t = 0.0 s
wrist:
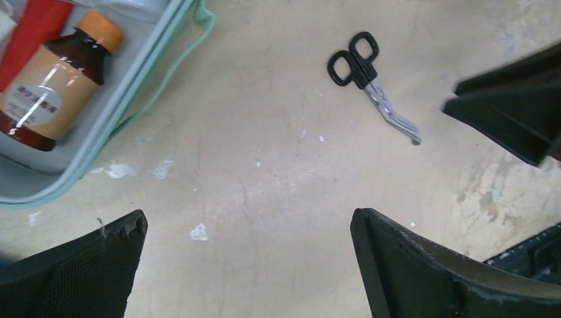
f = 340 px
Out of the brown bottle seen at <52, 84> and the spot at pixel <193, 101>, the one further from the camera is the spot at pixel <193, 101>.
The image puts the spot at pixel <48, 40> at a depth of 23.8 cm.
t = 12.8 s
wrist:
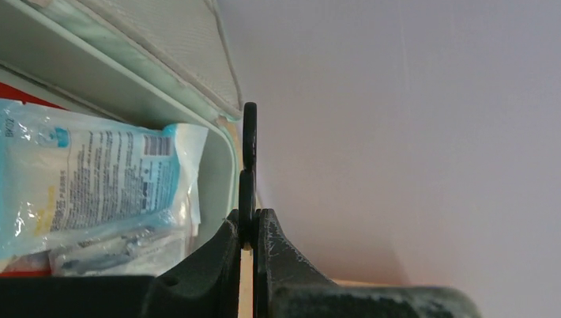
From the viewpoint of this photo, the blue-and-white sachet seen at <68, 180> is 21.6 cm away.
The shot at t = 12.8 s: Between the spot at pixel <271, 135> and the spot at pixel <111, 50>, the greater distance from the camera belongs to the spot at pixel <271, 135>.
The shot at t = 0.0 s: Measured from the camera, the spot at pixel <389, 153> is 38.2 cm away.
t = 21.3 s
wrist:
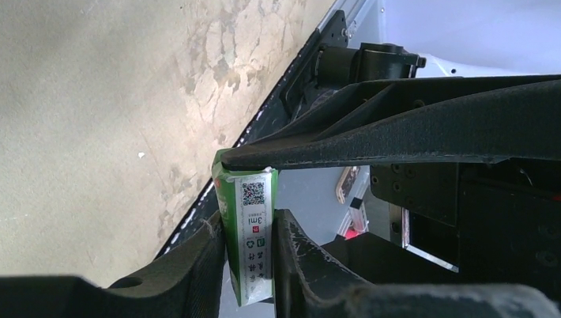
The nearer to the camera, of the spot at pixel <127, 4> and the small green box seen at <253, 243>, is the small green box seen at <253, 243>.
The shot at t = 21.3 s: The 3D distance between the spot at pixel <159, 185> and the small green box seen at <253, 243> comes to 22.4 cm.
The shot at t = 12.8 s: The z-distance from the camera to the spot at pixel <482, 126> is 40.8 cm.
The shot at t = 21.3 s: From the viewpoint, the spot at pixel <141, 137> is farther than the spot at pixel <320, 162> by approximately 17.1 cm.
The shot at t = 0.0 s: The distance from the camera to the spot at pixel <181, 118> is 29.5 cm.
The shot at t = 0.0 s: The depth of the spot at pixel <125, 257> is 12.4 cm.
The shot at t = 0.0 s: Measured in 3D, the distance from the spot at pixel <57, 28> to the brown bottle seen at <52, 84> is 5.7 cm.
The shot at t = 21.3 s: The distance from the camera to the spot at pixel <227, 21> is 34.3 cm.
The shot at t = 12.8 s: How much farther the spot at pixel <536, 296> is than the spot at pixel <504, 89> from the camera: 10.8 cm.
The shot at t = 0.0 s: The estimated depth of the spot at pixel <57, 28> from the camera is 24.1 cm.
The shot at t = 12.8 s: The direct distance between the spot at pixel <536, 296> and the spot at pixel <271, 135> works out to 44.5 cm.
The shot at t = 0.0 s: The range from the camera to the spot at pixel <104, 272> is 10.8 cm.
